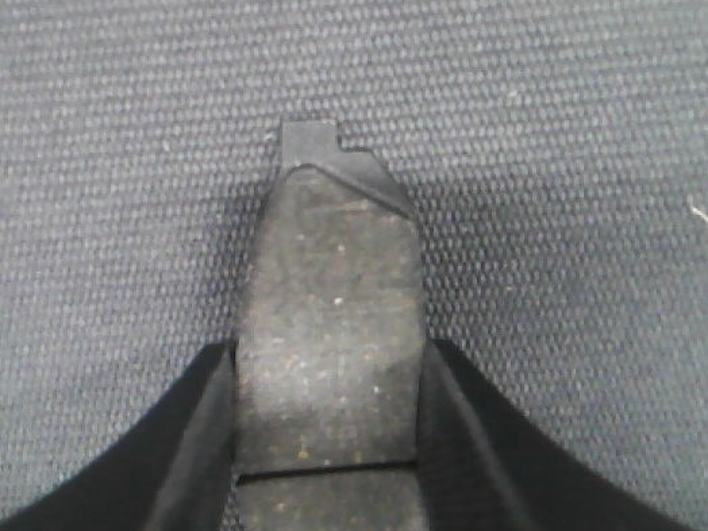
From this vantage point, how far off is point (553, 37)? Roughly is fine.
About 118 mm
How far from the camera would you say point (662, 364) is? Roughly is fine.
About 132 mm
Estimate depth: point (157, 266). Roughly is fine.
About 128 mm
Could you estimate how far point (111, 380) is from the camera? Roughly is fine.
About 134 mm
depth from camera for point (327, 14)
Roughly is fine.
About 117 mm
At what distance from the camera does point (177, 245) appear? Roughly is fine.
About 127 mm
I'd like the distance from the camera to point (593, 289). Roughly is fine.
About 129 mm
